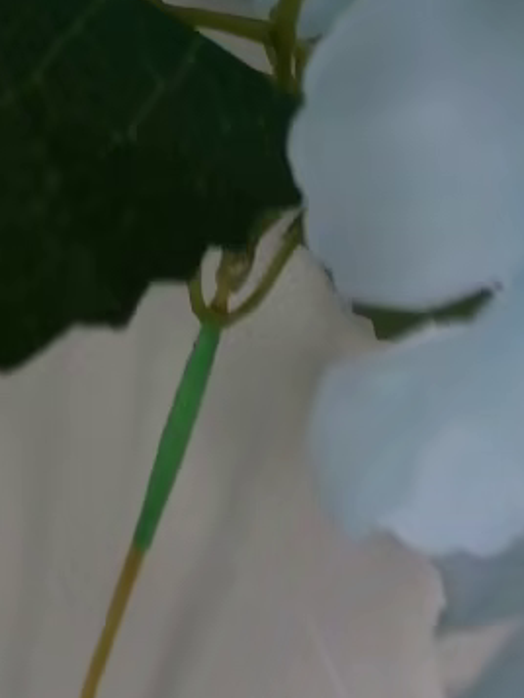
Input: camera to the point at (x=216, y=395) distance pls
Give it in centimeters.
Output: 15.5cm
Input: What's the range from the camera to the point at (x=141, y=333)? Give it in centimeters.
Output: 15.0cm
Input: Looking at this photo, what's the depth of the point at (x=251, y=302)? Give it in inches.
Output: 5.7in
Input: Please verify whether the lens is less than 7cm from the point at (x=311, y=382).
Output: No
